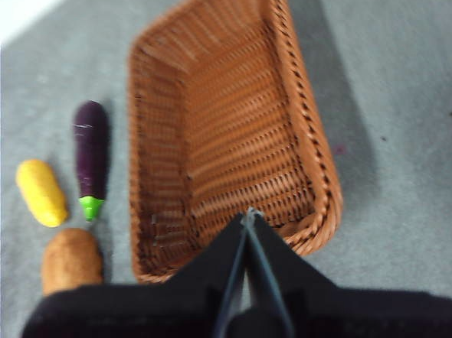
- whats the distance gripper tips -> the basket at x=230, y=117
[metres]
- Approximately 0.241 metres
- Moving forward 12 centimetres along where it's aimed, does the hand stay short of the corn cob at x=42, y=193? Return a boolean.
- True
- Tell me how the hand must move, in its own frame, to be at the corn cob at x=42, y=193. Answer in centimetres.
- Left: 27.8 centimetres, then down: 14.5 centimetres, then forward: 30.8 centimetres
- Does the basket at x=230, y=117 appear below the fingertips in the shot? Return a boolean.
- False
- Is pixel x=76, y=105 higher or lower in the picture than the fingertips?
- Higher
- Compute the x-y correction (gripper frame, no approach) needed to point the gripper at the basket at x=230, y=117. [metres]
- Left: 0.022 metres, then down: 0.021 metres
